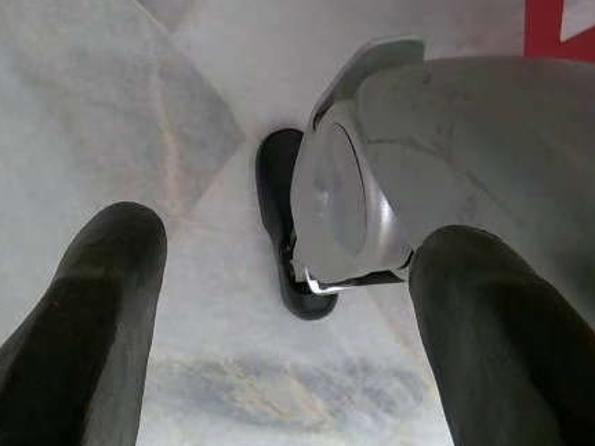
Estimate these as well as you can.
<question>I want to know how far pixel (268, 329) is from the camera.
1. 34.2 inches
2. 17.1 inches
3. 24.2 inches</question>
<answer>3</answer>
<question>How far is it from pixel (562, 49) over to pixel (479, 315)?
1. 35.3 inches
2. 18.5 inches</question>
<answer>2</answer>
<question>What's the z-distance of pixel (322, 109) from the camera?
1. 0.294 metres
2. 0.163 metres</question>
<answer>1</answer>
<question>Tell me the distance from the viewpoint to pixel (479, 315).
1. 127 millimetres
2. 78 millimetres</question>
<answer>2</answer>
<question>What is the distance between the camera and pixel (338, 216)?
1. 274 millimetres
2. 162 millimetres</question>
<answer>1</answer>
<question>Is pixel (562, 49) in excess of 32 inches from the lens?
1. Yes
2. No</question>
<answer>2</answer>
